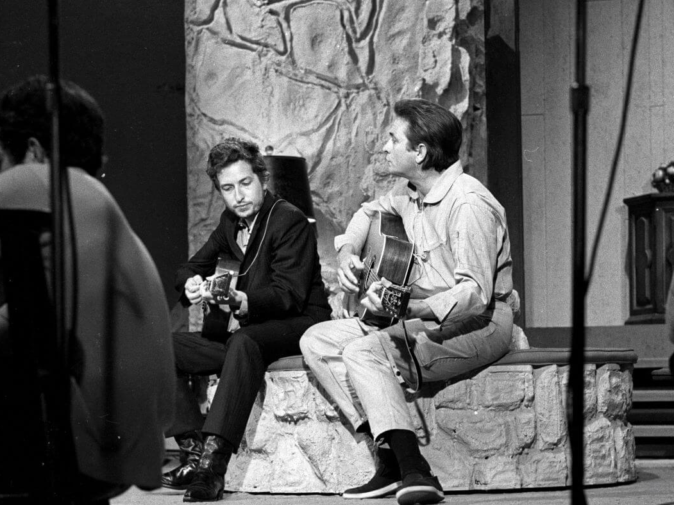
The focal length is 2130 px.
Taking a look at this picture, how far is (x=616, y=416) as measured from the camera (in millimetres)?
8126

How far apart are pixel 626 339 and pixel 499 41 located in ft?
6.78

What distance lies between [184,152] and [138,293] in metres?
8.80

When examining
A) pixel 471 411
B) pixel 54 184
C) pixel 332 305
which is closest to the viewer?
pixel 54 184

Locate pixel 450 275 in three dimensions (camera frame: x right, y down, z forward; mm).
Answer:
(403, 83, 7537)

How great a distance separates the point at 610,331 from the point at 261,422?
4.46 m

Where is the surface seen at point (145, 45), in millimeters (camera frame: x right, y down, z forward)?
(-1090, -1179, 12125)

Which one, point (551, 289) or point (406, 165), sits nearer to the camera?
point (406, 165)

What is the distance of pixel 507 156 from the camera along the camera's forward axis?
42.8 ft

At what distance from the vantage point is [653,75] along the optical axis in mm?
13062

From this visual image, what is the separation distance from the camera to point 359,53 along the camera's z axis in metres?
10.6

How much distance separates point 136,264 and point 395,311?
11.1 feet

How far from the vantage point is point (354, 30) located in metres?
10.6

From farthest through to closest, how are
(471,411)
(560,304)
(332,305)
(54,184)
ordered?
(560,304), (332,305), (471,411), (54,184)

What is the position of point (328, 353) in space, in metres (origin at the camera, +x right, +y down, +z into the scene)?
(-0.03, 0.36, 7.57)

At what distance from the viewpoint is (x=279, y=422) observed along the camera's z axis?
7996 mm

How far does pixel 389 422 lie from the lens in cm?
699

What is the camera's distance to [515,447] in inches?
303

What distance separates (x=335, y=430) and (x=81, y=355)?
438cm

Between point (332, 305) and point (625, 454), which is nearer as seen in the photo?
point (625, 454)

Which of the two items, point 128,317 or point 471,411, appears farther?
point 471,411

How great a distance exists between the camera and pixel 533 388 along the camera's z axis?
775 cm

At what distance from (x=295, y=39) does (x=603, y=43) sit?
321 cm
